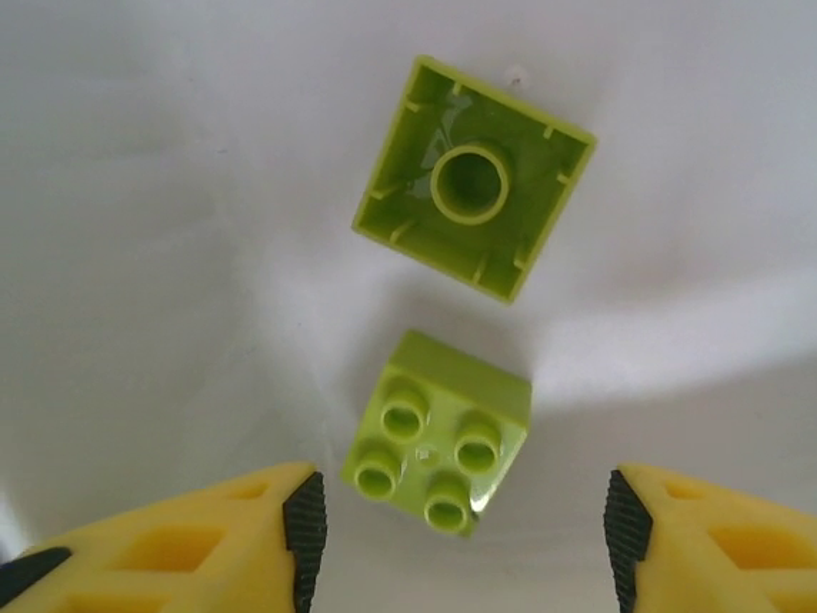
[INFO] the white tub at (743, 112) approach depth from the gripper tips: 3.8 cm
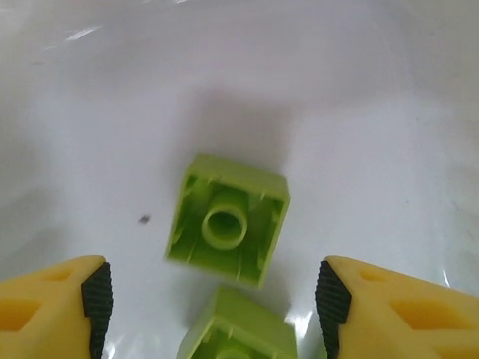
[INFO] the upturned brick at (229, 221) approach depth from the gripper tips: 2.7 cm
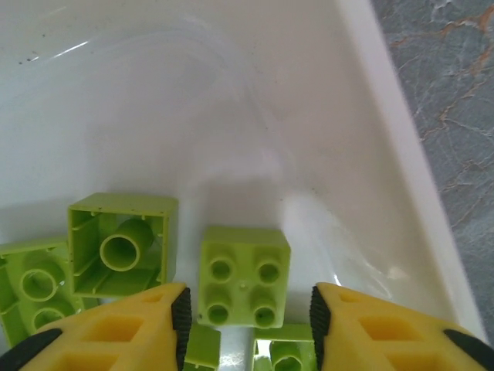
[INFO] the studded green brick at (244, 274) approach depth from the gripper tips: 1.2 cm
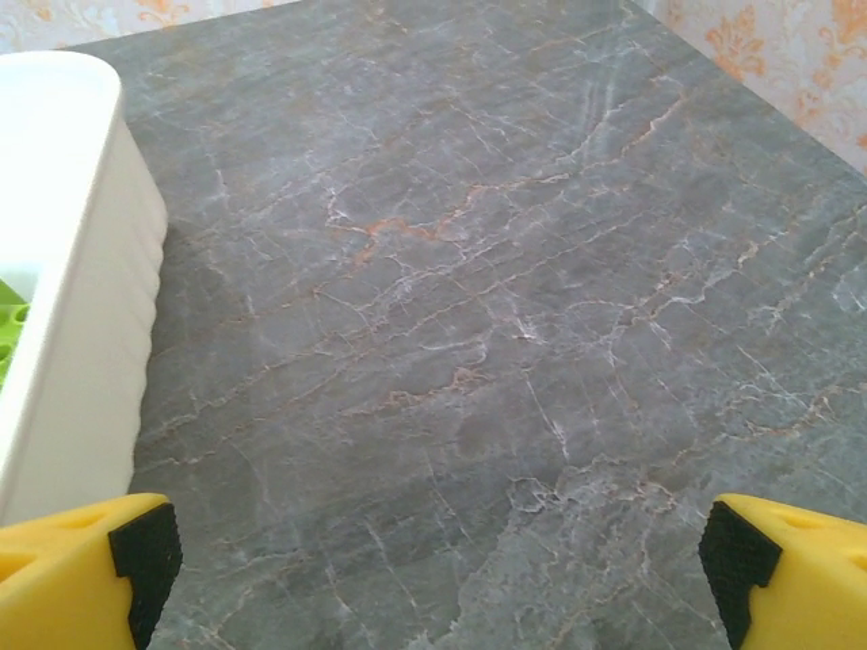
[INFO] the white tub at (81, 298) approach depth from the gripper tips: 6.1 cm
